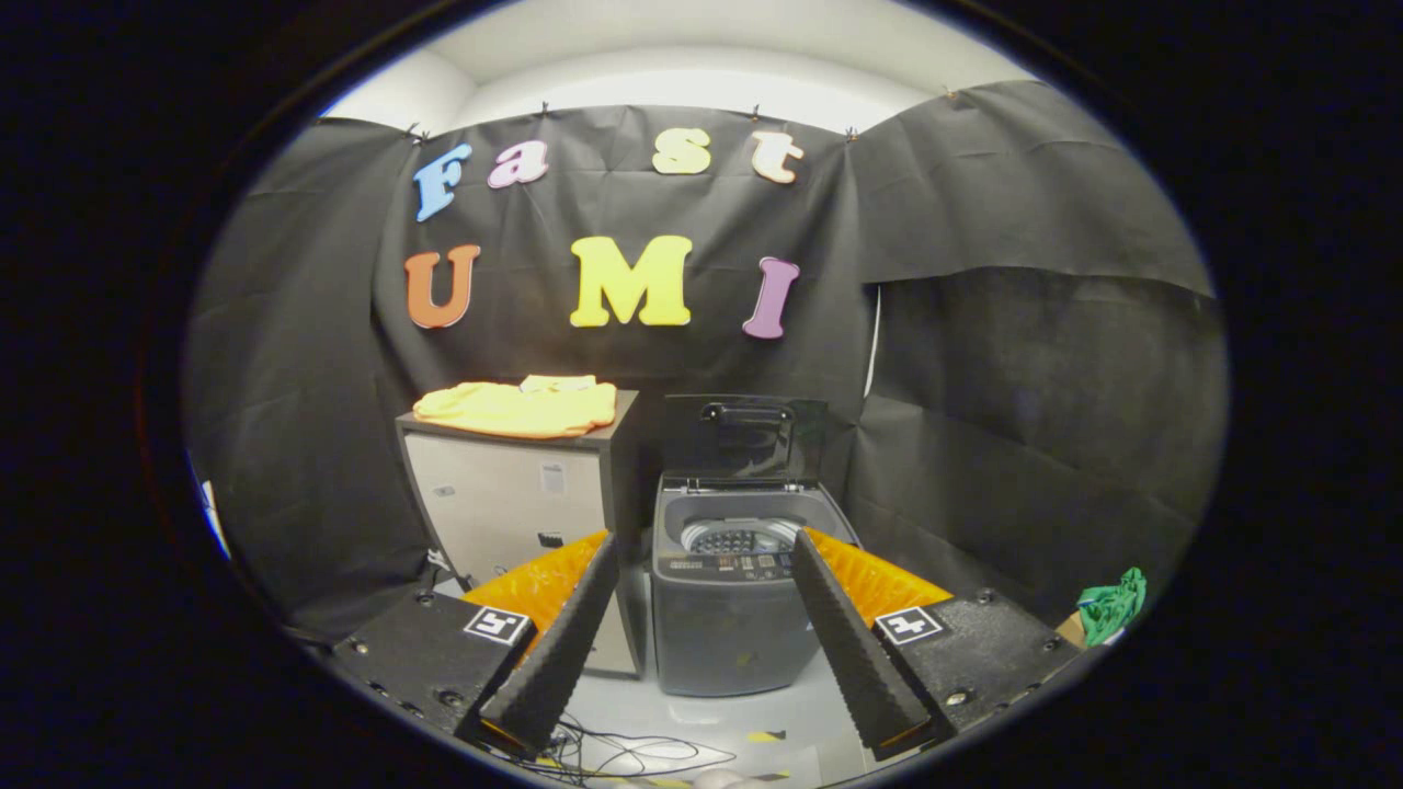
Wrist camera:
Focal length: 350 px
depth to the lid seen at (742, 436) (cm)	73.2
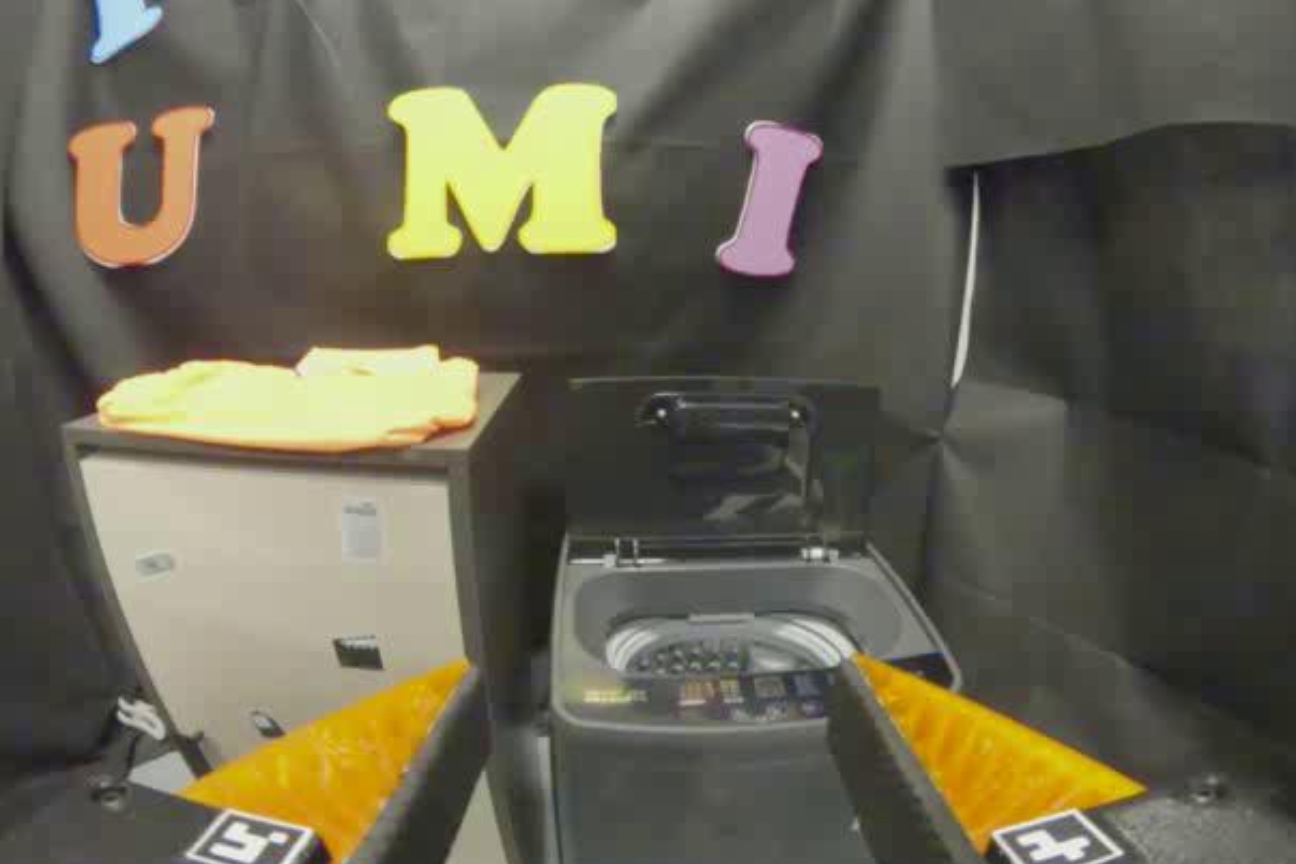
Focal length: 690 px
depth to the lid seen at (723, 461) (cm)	76.4
